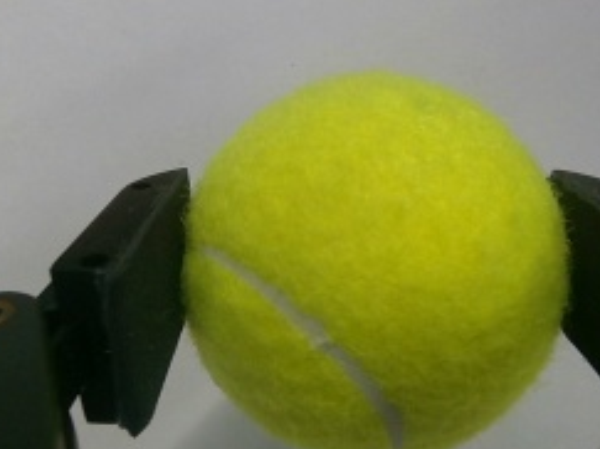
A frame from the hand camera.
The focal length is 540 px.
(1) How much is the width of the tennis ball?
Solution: Approx. 6.7 centimeters.
